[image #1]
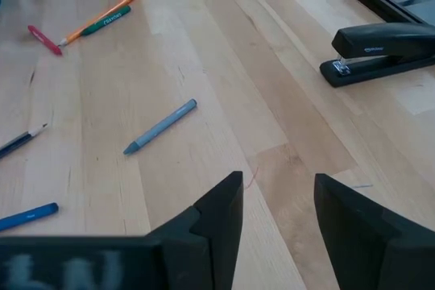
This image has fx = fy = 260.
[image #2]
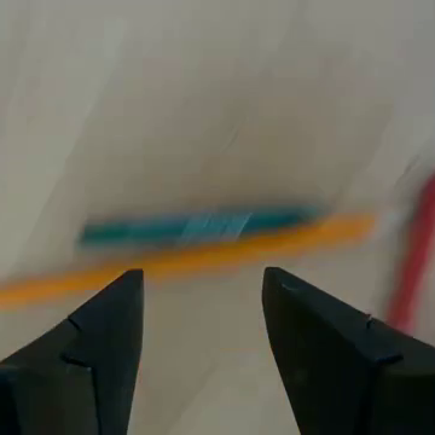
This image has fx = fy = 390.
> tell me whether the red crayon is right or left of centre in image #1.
Left
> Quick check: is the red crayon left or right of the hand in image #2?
Right
